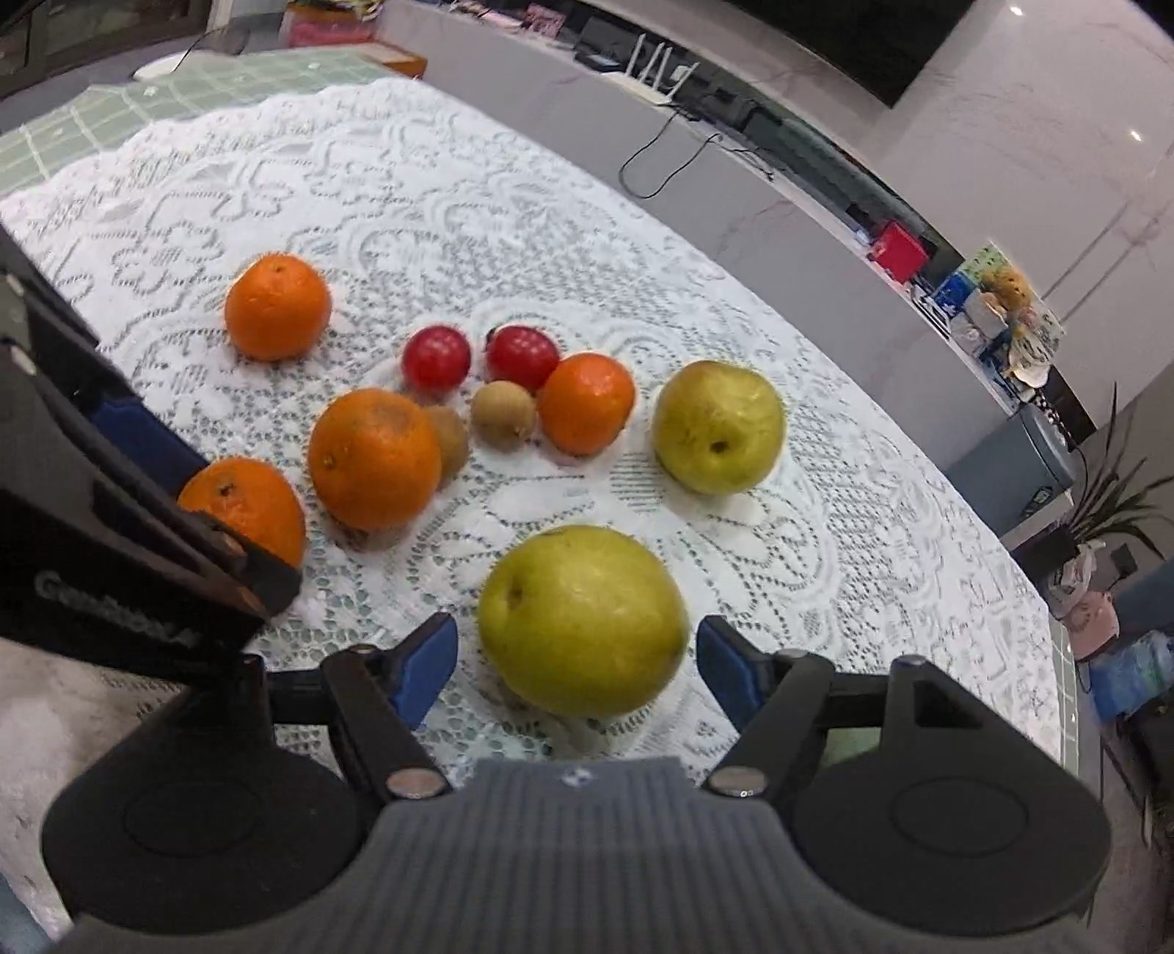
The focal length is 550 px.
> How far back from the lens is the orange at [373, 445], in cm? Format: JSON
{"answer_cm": 16.0}
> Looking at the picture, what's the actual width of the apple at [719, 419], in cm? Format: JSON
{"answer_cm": 6.0}
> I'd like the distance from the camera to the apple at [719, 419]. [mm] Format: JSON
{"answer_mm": 226}
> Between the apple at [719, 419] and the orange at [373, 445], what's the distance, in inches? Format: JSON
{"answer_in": 5.5}
